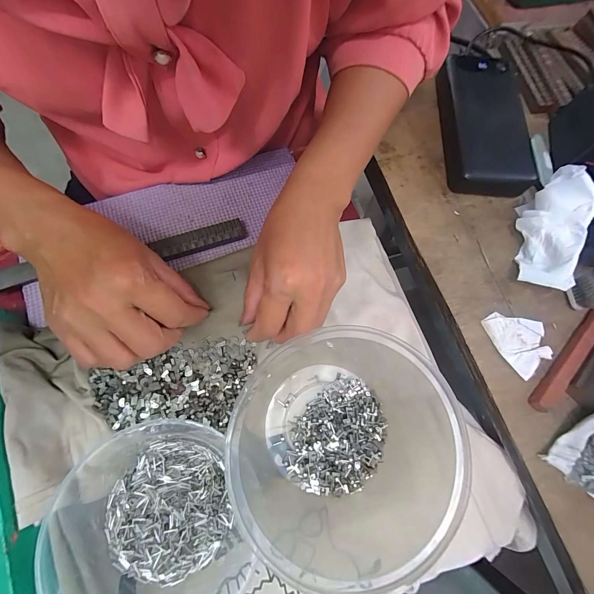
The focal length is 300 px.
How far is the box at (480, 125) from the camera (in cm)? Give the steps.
Edge pixels: (477, 55), (493, 196)
Actual size ≈ 14.2 cm
Size in the image = √((493 − 477)² + (196 − 55)²) = 142 px
Depth = focal length × actual size / size in the image = 300 × 14.2 / 142 = 30.0 cm
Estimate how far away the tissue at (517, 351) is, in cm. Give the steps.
Edge pixels: (483, 318), (534, 375)
Actual size ≈ 6.2 cm
Size in the image = √((534 − 483)² + (375 − 318)²) = 76 px
Depth = focal length × actual size / size in the image = 300 × 6.2 / 76 = 24.5 cm
